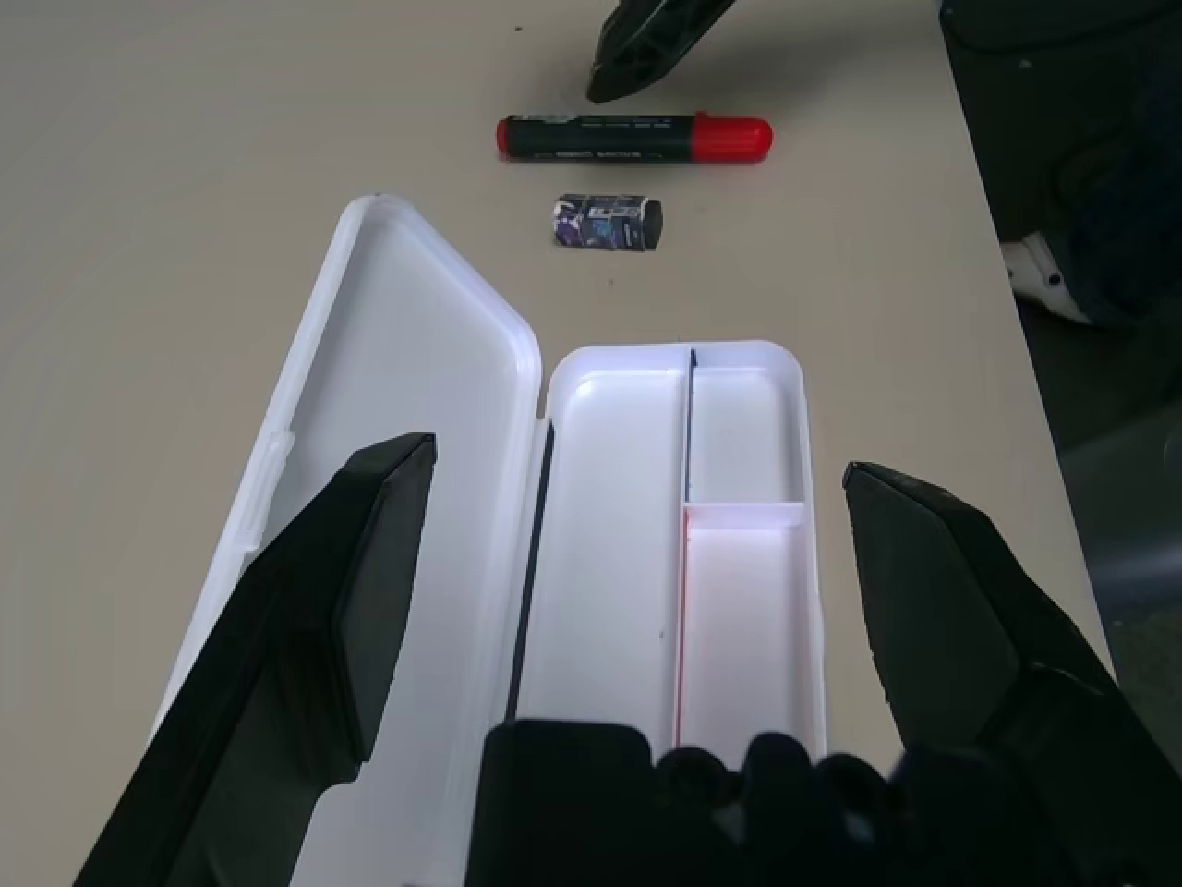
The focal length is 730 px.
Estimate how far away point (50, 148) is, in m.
0.468
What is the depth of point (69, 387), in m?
0.335
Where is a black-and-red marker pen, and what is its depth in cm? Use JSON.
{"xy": [617, 139], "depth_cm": 31.9}
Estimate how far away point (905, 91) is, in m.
0.313
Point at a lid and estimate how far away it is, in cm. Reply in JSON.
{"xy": [409, 342], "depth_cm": 21.0}
